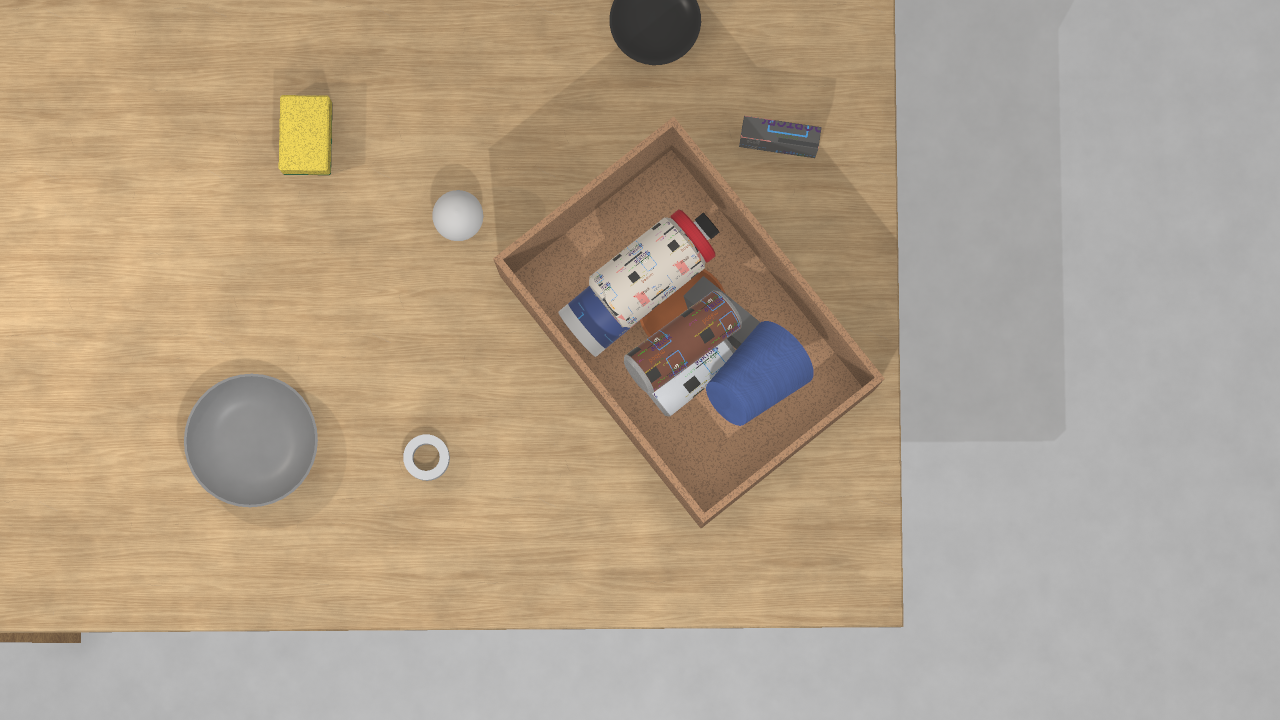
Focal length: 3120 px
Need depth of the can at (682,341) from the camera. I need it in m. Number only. 3.49
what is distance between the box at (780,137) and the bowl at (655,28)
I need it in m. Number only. 0.21
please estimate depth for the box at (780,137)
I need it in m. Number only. 3.62
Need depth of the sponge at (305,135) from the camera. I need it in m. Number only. 3.66
